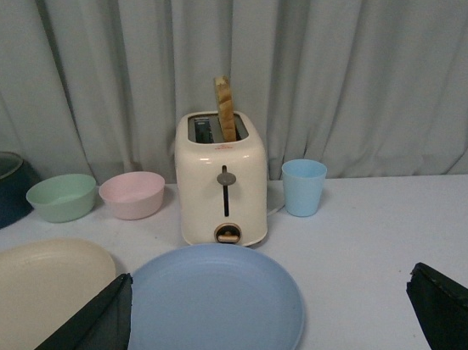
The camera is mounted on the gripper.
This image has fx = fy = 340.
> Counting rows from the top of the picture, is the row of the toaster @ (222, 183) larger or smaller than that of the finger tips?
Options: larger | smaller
smaller
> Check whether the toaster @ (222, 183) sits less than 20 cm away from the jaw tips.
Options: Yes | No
No
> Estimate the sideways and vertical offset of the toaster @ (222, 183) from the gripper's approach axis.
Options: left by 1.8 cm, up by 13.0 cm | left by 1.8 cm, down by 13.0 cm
left by 1.8 cm, down by 13.0 cm
